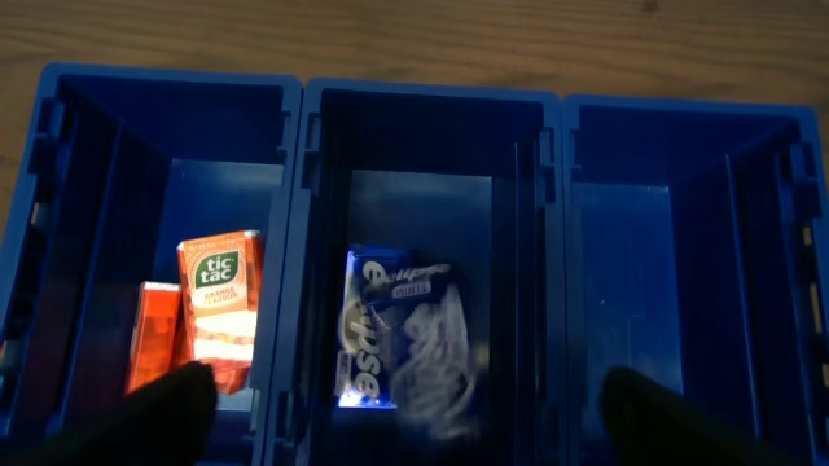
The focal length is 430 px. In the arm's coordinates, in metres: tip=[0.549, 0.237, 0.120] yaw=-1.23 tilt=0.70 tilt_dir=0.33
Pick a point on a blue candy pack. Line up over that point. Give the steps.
Blue candy pack: at (390, 338)
Where the gripper would land: (410, 346)
Gap right in the image ≈ -0.009 m
Gap up in the image ≈ 0.003 m
Image right, in the arm's axes = (cos(yaw), sin(yaw)) = (cos(-1.23), sin(-1.23)) = (0.334, -0.942)
Image up, in the arm's axes = (-sin(yaw), cos(yaw)) = (0.942, 0.334)
Move = gap right · image right + gap up · image up = -0.009 · (0.334, -0.942) + 0.003 · (0.942, 0.334) = (0.000, 0.009) m
New position = tip + move = (0.549, 0.237) + (0.000, 0.009) = (0.549, 0.246) m
Distance to move = √(0.000² + 0.009²) = 0.009 m
Lined up already (within 0.02 m)? 0.009 < 0.02, so yes
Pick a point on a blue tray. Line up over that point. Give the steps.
Blue tray: at (301, 194)
Where the gripper would land: (410, 346)
Gap right in the image ≈ -0.041 m
Gap up in the image ≈ 0.055 m
Image right, in the arm's axes = (cos(yaw), sin(yaw)) = (cos(-1.23), sin(-1.23)) = (0.334, -0.942)
Image up, in the arm's axes = (-sin(yaw), cos(yaw)) = (0.942, 0.334)
Move = gap right · image right + gap up · image up = -0.041 · (0.334, -0.942) + 0.055 · (0.942, 0.334) = (0.038, 0.057) m
New position = tip + move = (0.549, 0.237) + (0.038, 0.057) = (0.587, 0.294) m
Distance to move = √(0.038² + 0.057²) = 0.069 m
Lined up already (within 0.02 m)? 0.069 ≥ 0.02, so no
